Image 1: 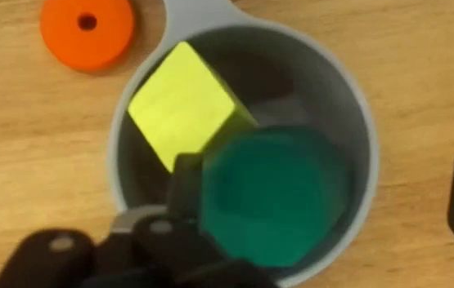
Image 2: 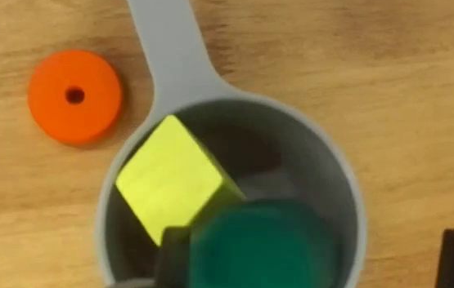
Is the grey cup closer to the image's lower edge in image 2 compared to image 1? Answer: yes
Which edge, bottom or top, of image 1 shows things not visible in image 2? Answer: bottom
